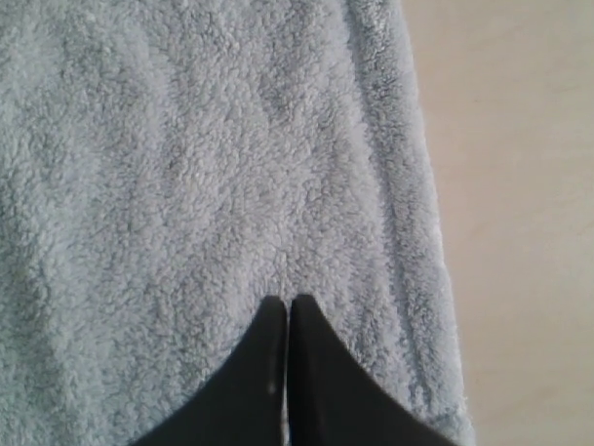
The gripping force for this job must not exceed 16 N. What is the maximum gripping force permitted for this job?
The maximum permitted gripping force is 16 N.
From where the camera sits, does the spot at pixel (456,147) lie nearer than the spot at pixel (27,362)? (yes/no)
no
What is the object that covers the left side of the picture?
A fluffy grey-blue towel
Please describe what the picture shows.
The picture shows a fluffy pale grey-blue towel lying on a light beige surface, with the dark jaws of a gripper visible at the bottom edge.
